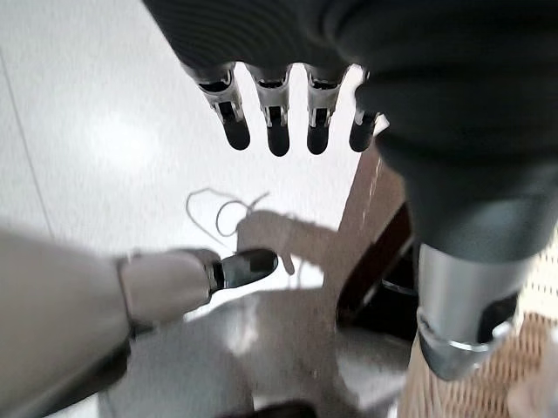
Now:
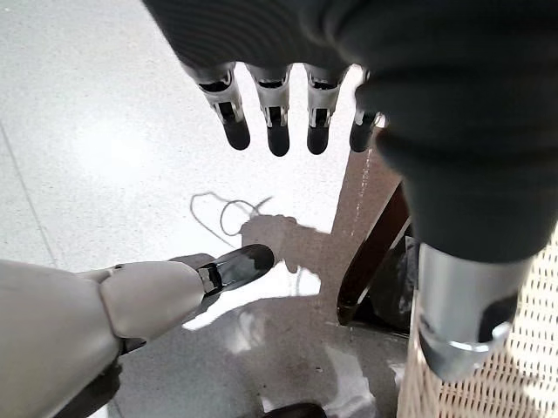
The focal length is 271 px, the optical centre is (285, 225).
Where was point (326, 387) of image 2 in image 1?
[322, 389]
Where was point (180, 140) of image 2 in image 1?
[190, 135]
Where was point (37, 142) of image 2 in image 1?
[50, 126]
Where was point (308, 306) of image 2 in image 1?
[307, 309]
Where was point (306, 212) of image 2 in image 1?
[308, 214]
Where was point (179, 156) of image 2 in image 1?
[188, 150]
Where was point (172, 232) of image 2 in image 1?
[176, 225]
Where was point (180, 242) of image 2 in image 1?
[184, 235]
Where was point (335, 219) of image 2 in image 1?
[338, 224]
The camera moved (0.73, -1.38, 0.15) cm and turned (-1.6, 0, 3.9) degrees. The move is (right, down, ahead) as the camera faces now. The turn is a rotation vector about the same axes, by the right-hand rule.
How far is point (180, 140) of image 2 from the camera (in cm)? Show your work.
Match in image 1: (190, 135)
Lens distortion: small
Corrected for the turn = (190, 135) rotated by (1.6, 0, -3.9) degrees = (183, 133)
Parallax in y = 133 − 140 = -7 px, too small to triangulate
Depth ≈ 54.6 cm
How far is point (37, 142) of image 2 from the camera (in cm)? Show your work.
Match in image 1: (50, 126)
Lens distortion: small
Corrected for the turn = (50, 126) rotated by (1.6, 0, -3.9) degrees = (41, 134)
Parallax in y = 134 − 142 = -8 px, too small to triangulate
Depth ≈ 50.2 cm
